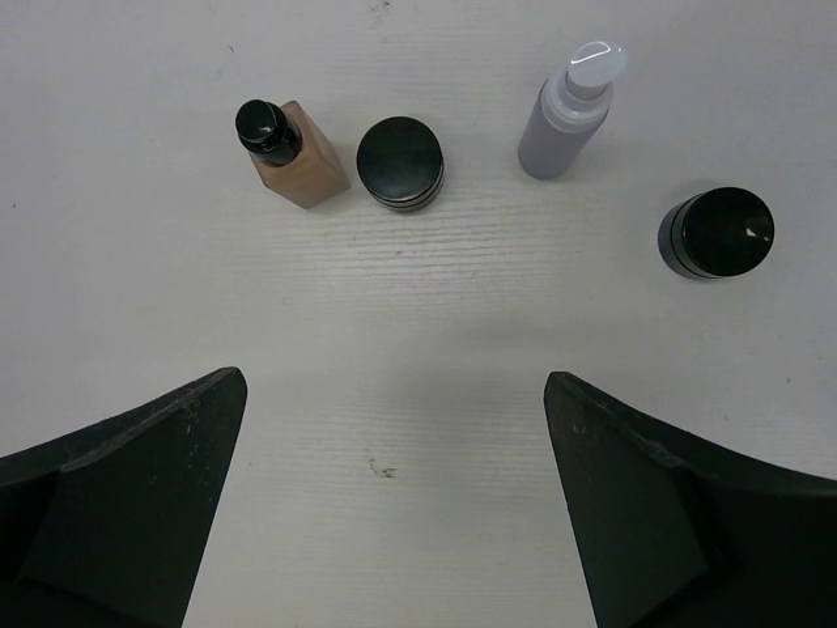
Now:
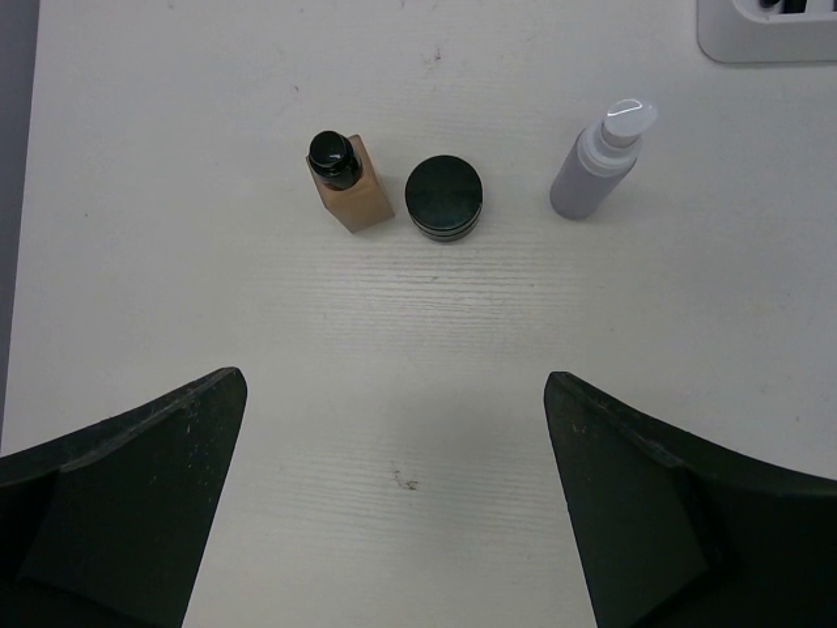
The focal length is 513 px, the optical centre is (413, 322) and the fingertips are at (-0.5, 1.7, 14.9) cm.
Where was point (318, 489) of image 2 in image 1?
[291, 483]
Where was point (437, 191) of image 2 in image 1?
[392, 159]
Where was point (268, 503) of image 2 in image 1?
[240, 499]
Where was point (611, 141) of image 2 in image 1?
[578, 93]
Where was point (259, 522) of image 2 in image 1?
[233, 519]
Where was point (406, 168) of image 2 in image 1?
[357, 133]
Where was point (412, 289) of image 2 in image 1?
[375, 267]
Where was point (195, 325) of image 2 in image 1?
[147, 319]
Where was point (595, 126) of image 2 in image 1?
[559, 76]
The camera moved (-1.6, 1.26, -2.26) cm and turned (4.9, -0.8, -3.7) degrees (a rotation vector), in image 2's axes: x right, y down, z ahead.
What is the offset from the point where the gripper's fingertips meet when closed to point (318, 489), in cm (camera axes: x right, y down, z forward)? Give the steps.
Same point in image 1: (291, 483)
Lens distortion: small
With the camera's turn undone = (291, 483) rotated by (-4.9, 0.8, 3.7) degrees = (283, 524)
Parallax in x = 283 - 318 = -35 px
Pixels from centre = 283 - 413 = -130 px
Depth = (focal length × move right - pixels from centre × move ahead) / parallax = (513 × (-1.6) - (-130) × (-2.26)) / (-35) = (-820.8 - 293.8) / (-35) = -1114.6 / (-35) = 31.8 cm
Right of the camera = (x - centre x) × depth / focal length = (318 - 413) × 31.8 / 513 = -5.9 cm
Down from the camera = (y - centre y) × depth / focal length = (489 - 322) × 31.8 / 513 = 10.4 cm
From the fingertips = (right, down, depth) - fingertips = (-5.9, 10.4, 31.8) - (-0.5, 1.7, 14.9) = (-5.4, 8.7, 16.9) cm
Would closing now pinch that exact spot? no
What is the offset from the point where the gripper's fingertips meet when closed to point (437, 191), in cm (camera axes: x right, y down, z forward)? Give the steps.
Same point in image 1: (392, 159)
Lens distortion: small
With the camera's turn undone = (392, 159) rotated by (-4.9, 0.8, 3.7) degrees = (408, 205)
Parallax in x = 408 - 437 = -29 px
Pixels from centre = 408 - 413 = -5 px
Depth = (focal length × move right - pixels from centre × move ahead) / parallax = (513 × (-1.6) - (-5) × (-2.26)) / (-29) = (-820.8 - 11.3) / (-29) = -832.1 / (-29) = 28.7 cm
Right of the camera = (x - centre x) × depth / focal length = (437 - 413) × 28.7 / 513 = 1.3 cm
Down from the camera = (y - centre y) × depth / focal length = (191 - 322) × 28.7 / 513 = -7.3 cm
From the fingertips = (right, down, depth) - fingertips = (1.3, -7.3, 28.7) - (-0.5, 1.7, 14.9) = (1.8, -9.0, 13.8) cm
Would closing now pinch that exact spot? no
